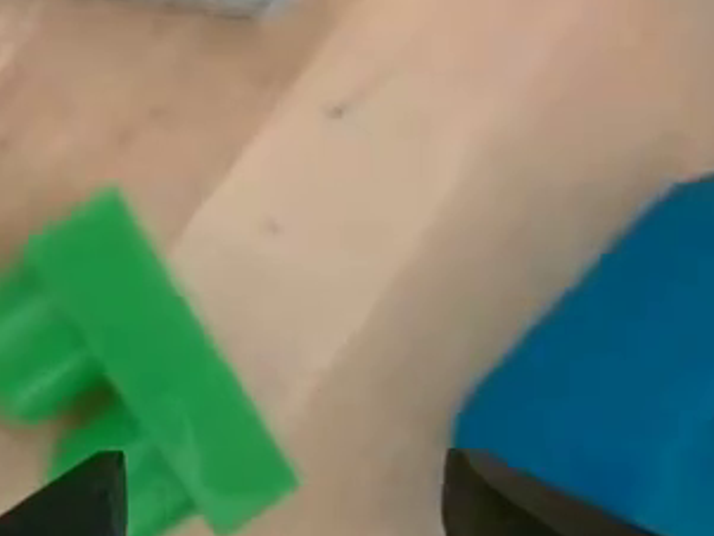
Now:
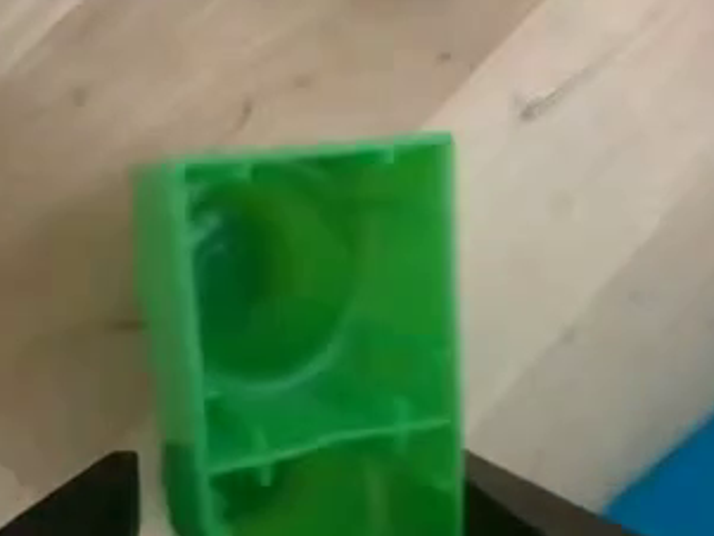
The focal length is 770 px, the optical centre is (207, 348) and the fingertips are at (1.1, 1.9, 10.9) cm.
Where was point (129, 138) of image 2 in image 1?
[42, 169]
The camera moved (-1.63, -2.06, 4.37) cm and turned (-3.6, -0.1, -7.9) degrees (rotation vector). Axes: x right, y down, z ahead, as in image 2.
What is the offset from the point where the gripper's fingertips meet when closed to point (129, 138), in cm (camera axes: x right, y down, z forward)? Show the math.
Match in image 1: (42, 169)
Lens distortion: small
With the camera's turn undone = (42, 169) rotated by (3.6, 0.1, 7.9) degrees = (70, 96)
Parallax in x = 70 − 129 = -59 px
Pixels from centre = 70 − 207 = -137 px
Depth = (focal length × move right − pixels from centre × move ahead) ÷ parallax = (770 × (-1.63) − (-137) × 4.37) ÷ (-59) = (-1255.1 − (-598.69)) ÷ (-59) = -656.41 ÷ (-59) = 11.1 cm
Right of the camera = (x − centre x) × depth ÷ focal length = (129 − 207) × 11.1 ÷ 770 = -1.1 cm
Down from the camera = (y − centre y) × depth ÷ focal length = (138 − 348) × 11.1 ÷ 770 = -3.0 cm
Offset = (right, down, depth) − fingertips = (-1.1, -3.0, 11.1) − (1.1, 1.9, 10.9) = (-2.2, -4.9, 0.2) cm
Between the fingers? no
